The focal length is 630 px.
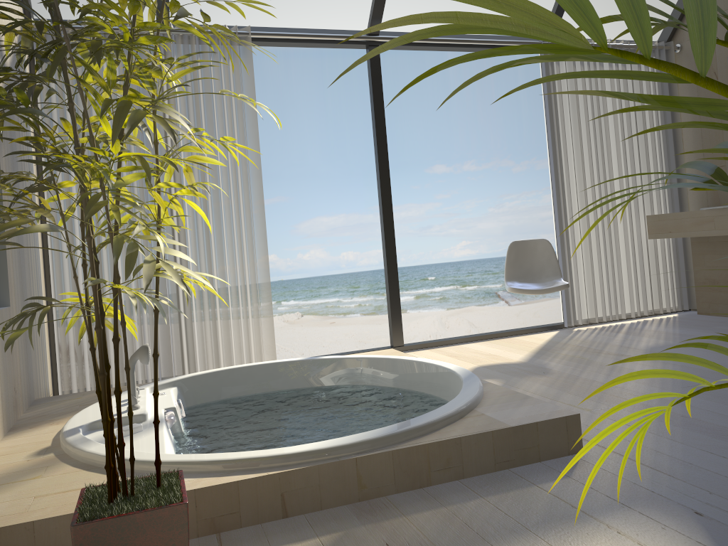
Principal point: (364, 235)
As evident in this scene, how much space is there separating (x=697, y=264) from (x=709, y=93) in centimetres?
128

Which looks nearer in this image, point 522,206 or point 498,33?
point 498,33

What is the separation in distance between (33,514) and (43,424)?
1007 millimetres

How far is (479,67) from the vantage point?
589 inches

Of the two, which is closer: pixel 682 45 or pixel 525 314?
pixel 682 45

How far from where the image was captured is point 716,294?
4.58 meters

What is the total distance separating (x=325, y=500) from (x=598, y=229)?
3490 mm

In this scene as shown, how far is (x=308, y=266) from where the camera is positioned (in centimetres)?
1444

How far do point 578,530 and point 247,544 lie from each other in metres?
0.81

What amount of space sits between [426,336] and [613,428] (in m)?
14.4

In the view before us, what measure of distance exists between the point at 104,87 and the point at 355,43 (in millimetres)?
3268

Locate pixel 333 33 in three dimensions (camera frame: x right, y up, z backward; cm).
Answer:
(-20, 132, -411)

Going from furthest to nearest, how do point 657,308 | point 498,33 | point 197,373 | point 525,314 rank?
point 525,314
point 657,308
point 197,373
point 498,33

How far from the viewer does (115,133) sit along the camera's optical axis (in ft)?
3.34

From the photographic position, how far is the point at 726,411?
7.59ft

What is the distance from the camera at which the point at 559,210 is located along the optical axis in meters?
4.49

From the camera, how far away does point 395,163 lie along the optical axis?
48.6ft

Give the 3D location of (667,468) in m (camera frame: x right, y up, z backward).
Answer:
(0.88, -0.68, -1.83)

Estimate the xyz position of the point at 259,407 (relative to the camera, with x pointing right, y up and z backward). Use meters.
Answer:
(-0.48, -0.79, -2.88)

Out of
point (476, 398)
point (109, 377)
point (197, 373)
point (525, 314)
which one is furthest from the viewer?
point (525, 314)

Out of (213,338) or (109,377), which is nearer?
(109,377)

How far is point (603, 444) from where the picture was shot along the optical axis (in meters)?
2.07

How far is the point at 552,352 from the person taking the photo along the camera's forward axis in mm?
3712
